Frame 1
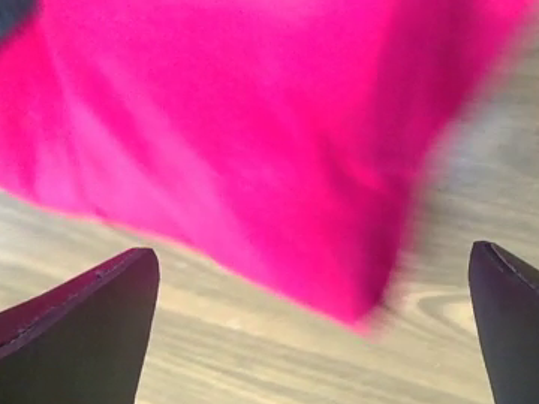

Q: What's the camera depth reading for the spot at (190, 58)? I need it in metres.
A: Close to 0.207 metres.
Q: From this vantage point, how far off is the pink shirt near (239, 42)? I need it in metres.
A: About 0.194 metres.
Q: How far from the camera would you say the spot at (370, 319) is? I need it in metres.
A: I'd say 0.236 metres.
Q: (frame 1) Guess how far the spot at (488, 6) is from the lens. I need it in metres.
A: Around 0.156 metres.
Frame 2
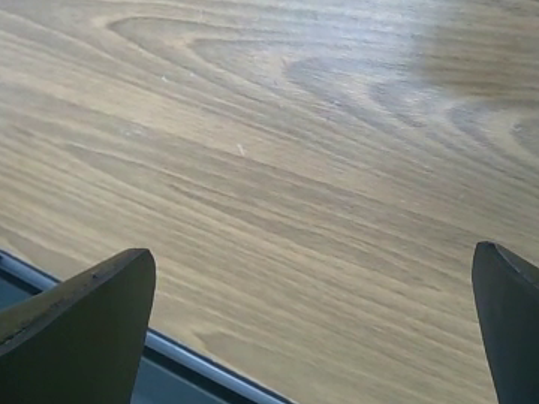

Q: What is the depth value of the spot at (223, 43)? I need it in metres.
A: About 0.229 metres.
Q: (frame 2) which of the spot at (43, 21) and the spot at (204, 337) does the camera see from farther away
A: the spot at (204, 337)
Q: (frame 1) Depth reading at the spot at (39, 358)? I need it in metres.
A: Looks like 0.095 metres.
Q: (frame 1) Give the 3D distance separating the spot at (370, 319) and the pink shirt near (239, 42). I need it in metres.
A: approx 0.119 metres
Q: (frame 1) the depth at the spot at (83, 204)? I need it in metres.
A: Estimated at 0.274 metres.
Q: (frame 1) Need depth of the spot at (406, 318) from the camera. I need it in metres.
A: Roughly 0.227 metres.
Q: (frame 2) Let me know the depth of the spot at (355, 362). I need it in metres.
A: Roughly 0.275 metres from the viewpoint.
